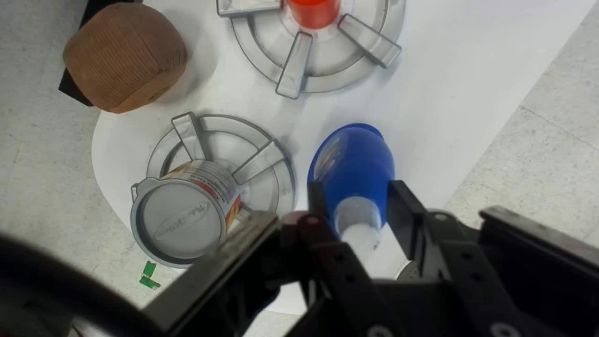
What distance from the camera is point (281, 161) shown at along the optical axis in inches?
10.67

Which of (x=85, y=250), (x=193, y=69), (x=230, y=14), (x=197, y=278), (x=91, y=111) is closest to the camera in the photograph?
(x=197, y=278)

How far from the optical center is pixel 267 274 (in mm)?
118

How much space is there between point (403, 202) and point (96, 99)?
0.207 metres

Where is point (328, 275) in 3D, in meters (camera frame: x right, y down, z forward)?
(0.007, 0.028, 0.090)

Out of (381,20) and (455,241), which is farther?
(381,20)

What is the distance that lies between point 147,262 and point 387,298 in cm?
87.0

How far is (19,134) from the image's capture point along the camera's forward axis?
0.776m

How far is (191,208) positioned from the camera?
0.757ft

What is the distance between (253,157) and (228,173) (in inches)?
0.95

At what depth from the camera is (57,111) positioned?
0.760 metres

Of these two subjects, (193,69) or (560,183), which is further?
(560,183)

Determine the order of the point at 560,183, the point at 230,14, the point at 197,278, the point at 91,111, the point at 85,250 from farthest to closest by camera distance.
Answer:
the point at 85,250, the point at 91,111, the point at 560,183, the point at 230,14, the point at 197,278

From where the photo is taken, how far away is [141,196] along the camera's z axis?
0.738 ft

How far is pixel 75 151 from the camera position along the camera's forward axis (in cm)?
78.3

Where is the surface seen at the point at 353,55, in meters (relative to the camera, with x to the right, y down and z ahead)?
(0.041, -0.087, 0.263)

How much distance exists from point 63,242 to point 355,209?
3.042ft

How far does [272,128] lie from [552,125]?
24.58 inches

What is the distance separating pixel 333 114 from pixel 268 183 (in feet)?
0.260

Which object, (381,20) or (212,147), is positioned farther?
(212,147)

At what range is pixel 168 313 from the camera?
8.3 cm

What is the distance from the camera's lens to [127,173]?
310 mm

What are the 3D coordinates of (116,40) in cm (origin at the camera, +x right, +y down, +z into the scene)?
(-11.2, -7.9, 21.1)
